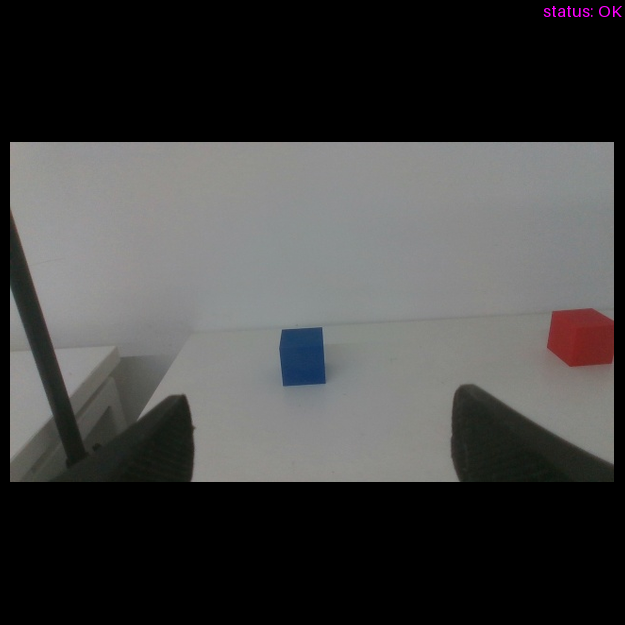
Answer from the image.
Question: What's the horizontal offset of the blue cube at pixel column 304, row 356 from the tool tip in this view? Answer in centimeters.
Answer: 1.2 cm to the left, approximately.

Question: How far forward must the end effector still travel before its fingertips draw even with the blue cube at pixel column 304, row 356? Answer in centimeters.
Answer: Approximately 34.2 cm.

